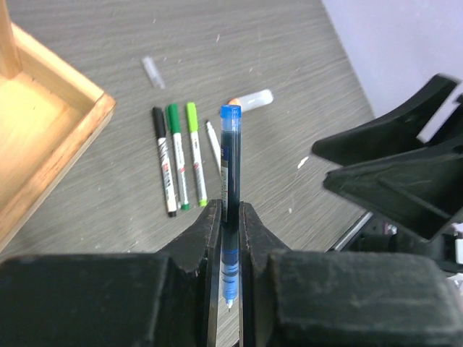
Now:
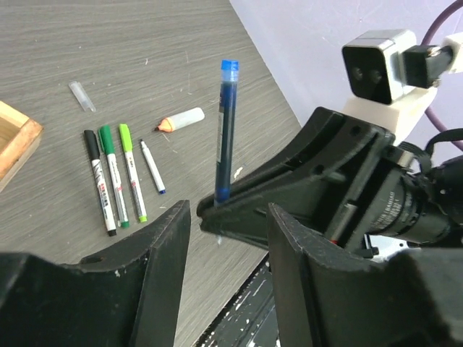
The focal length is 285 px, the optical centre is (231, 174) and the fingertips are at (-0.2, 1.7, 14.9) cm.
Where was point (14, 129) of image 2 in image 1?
[90, 103]
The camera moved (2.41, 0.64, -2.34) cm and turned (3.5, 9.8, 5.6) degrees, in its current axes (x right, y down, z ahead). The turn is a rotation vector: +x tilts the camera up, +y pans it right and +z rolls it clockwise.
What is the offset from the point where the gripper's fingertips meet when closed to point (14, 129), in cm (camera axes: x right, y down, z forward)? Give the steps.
In image 1: (90, 103)
Lens distortion: small
With the camera's turn undone = (90, 103) rotated by (-3.5, -9.8, -5.6) degrees = (19, 132)
Parallax in x = 19 - 14 = 5 px, too small to triangulate
Estimated depth ≈ 28.5 cm
Right of the camera ≈ -22.0 cm
Down from the camera ≈ -4.6 cm
From the fingertips = (right, down, depth) - fingertips = (-22.0, -4.6, 28.5) - (-0.2, 1.7, 14.9) = (-21.8, -6.3, 13.6) cm
Between the fingers? no
